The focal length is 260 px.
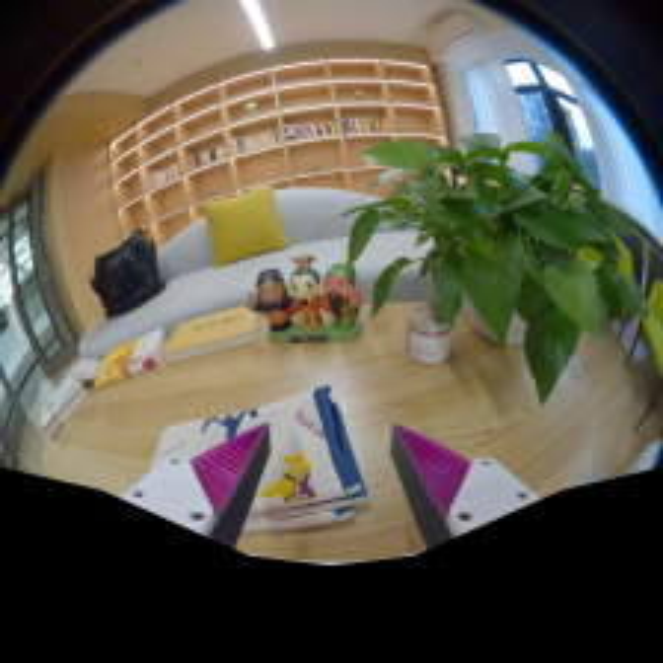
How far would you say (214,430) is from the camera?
26.9 centimetres

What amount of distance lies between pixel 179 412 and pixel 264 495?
21.5 cm

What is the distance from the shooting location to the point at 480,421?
26.2 centimetres

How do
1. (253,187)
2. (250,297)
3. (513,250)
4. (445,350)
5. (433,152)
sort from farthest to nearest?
(253,187) > (250,297) > (445,350) > (433,152) > (513,250)

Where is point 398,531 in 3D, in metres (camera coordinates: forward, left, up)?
(0.178, -0.061, -0.186)

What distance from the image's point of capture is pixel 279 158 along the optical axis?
7.356 ft

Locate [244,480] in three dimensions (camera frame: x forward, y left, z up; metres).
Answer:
(0.096, 0.039, -0.067)

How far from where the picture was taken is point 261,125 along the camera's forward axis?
6.635 feet

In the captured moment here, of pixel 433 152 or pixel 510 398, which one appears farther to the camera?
pixel 510 398

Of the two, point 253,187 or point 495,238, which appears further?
point 253,187

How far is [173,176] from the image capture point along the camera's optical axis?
211.6 cm

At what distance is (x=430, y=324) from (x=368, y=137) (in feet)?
9.083

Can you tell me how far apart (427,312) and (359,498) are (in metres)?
0.263

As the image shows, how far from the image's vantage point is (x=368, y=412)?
31.0cm

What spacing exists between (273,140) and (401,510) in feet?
9.780

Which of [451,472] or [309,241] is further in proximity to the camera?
[309,241]

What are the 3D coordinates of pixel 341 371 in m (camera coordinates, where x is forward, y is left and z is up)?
(0.381, -0.015, -0.061)

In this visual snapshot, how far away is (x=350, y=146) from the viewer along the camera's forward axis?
7.409 feet

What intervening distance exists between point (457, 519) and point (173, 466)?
11.6cm

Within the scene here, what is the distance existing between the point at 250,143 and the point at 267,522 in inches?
117.97

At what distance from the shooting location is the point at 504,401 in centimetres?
27.7

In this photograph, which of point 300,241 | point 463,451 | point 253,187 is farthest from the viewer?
point 253,187

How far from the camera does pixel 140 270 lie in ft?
3.033
